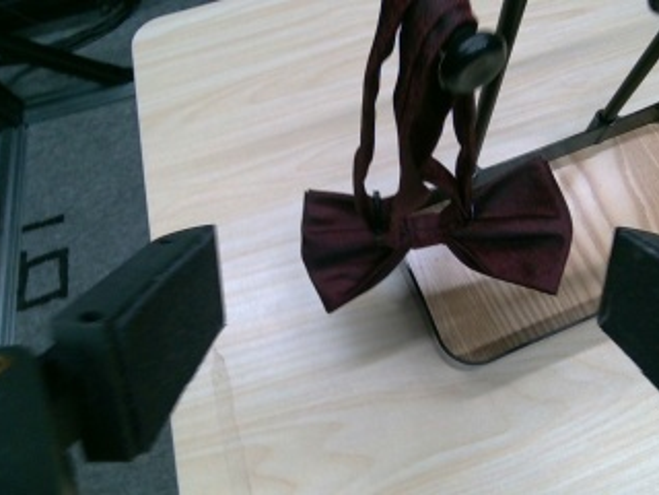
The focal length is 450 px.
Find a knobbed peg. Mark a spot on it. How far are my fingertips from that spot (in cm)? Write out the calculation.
Where the fingertips would meet: pixel (419, 277), depth: about 11.4 cm
Knobbed peg: pixel (476, 50), depth: about 8.2 cm
Ahead = object depth - fingertip depth = 8.2 - 11.4 = -3.2 cm
Right of the fingertips: about 0.8 cm
Down from the fingertips: about -4.4 cm
Straight-line distance = sqrt(ahead^2 + right^2 + down^2) = sqrt((-3.2)^2 + 0.8^2 + (-4.4)^2) = 5.5 cm
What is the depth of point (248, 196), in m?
0.293
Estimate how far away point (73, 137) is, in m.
1.100
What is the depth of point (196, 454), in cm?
23.6
